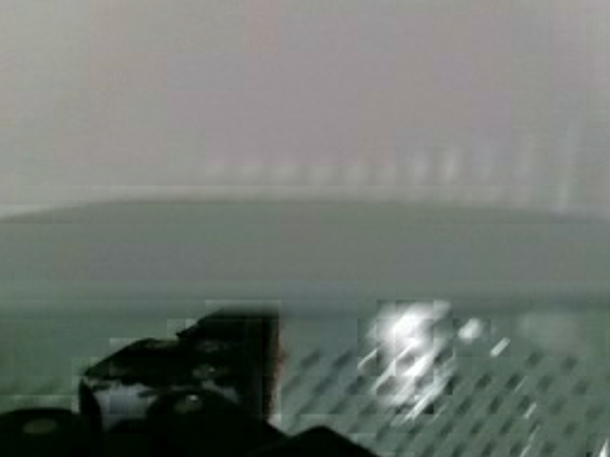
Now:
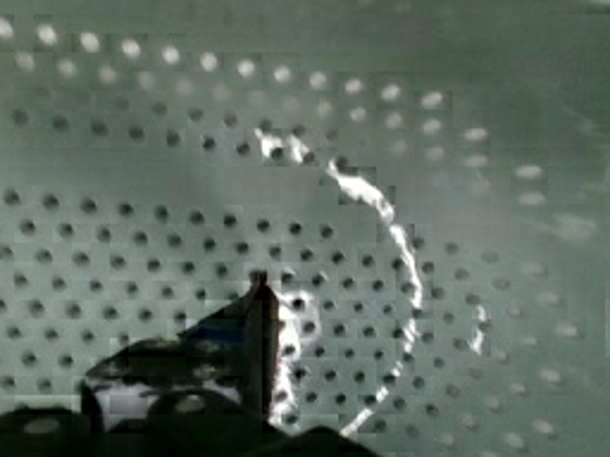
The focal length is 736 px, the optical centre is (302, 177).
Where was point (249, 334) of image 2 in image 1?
on the gripper
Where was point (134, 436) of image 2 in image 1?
on the gripper
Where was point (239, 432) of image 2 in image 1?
on the gripper
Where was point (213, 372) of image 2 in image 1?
on the gripper
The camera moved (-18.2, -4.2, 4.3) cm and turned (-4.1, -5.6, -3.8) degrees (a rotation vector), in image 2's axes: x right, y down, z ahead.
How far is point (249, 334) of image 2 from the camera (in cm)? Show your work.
Same point in image 1: it moves with the camera, so can't triangulate
Depth ≈ 13.1 cm
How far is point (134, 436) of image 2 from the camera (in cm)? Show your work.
Same point in image 1: it moves with the camera, so can't triangulate
Depth ≈ 10.4 cm
